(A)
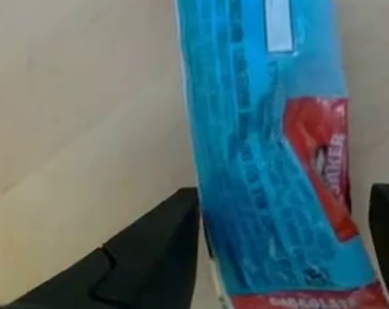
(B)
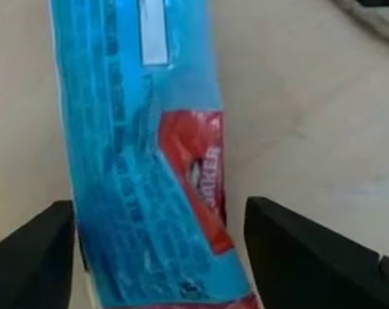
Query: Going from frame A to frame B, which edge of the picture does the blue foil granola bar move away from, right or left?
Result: Right
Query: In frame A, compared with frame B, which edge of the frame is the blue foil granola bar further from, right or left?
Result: Left
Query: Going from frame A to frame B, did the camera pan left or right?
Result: Right
